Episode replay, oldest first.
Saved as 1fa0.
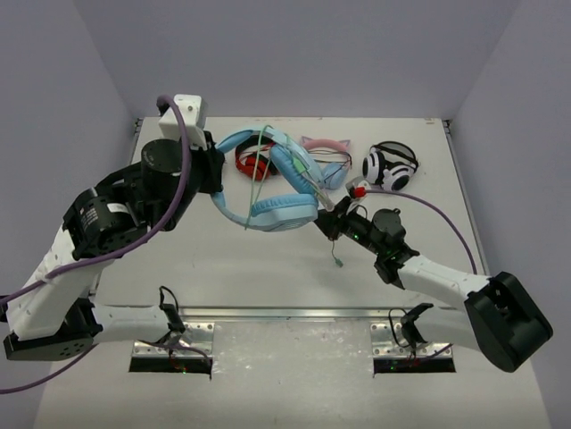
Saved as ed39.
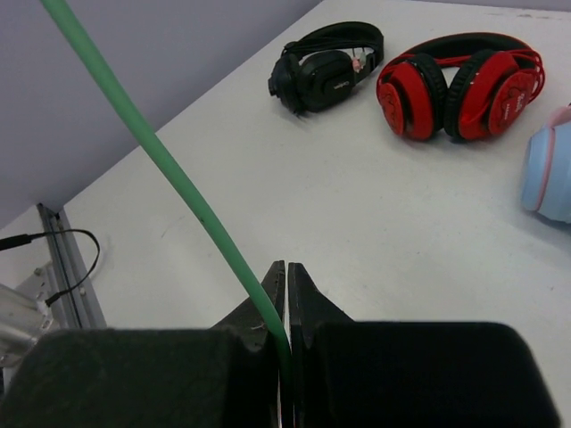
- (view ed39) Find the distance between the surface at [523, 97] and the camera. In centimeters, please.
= 34.1
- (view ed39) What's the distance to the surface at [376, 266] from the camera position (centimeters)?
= 33.9
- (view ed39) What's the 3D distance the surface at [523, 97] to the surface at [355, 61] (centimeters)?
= 21.5
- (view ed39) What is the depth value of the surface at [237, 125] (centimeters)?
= 57.7
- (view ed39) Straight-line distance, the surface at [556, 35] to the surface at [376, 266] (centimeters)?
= 38.6
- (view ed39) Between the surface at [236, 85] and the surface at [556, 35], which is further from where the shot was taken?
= surface at [236, 85]
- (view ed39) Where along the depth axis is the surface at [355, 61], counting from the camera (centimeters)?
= 47.5
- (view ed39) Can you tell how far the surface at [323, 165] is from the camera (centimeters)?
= 44.8
